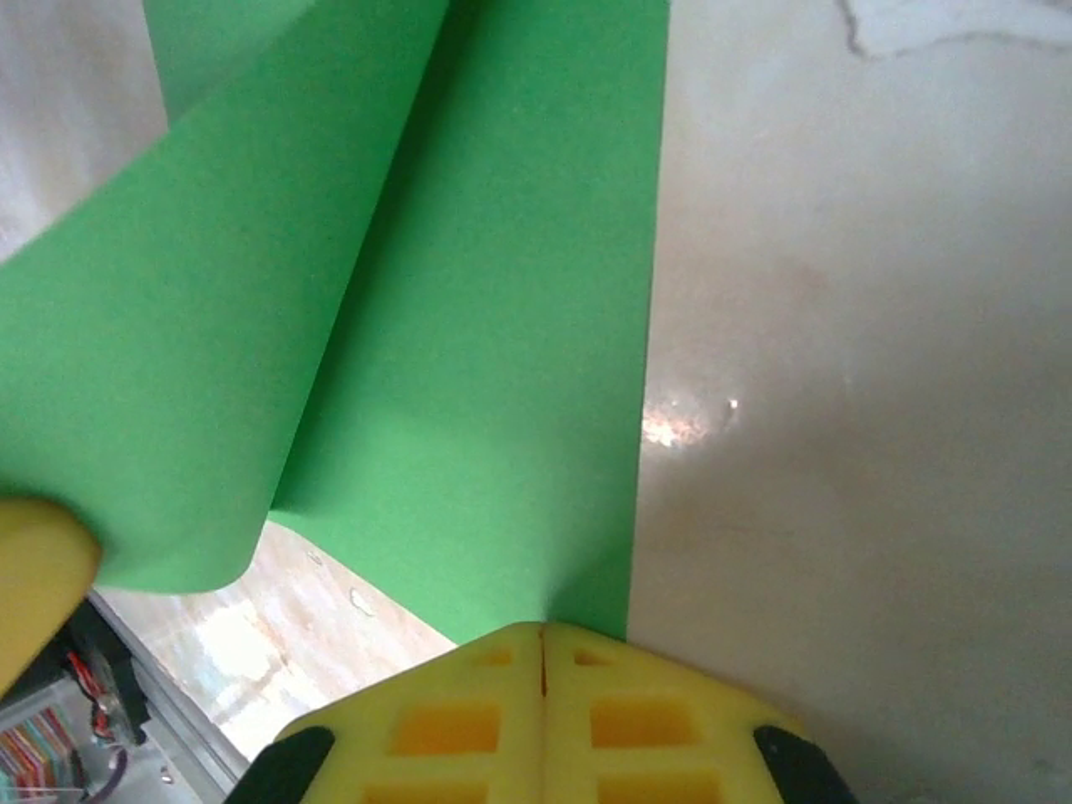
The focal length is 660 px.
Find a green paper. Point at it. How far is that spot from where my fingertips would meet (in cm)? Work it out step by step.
Where the fingertips would meet: at (540, 658), depth ~ 9.3 cm
Green paper: at (170, 314), depth ~ 7.3 cm
Ahead = object depth - fingertip depth = 7.3 - 9.3 = -2.0 cm
Right of the fingertips ~ -4.2 cm
Down from the fingertips ~ -4.6 cm
Distance = sqrt(ahead**2 + right**2 + down**2) = sqrt((-2.0)**2 + (-4.2)**2 + (-4.6)**2) = 6.5 cm
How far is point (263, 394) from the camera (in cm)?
9.1
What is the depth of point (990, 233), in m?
0.045
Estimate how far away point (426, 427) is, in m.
0.096
